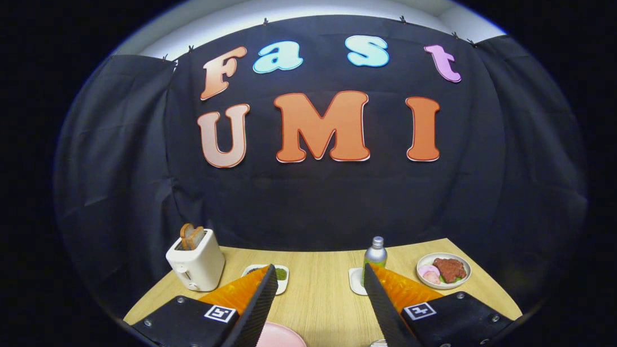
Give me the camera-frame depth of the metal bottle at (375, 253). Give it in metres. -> 0.394 meters.
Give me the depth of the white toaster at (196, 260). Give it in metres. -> 0.385 meters.
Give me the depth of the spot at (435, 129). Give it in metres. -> 0.611 meters.
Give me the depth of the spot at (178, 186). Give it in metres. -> 0.840 meters.
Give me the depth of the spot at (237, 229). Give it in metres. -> 0.860 meters.
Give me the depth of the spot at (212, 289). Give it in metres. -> 0.407 meters.
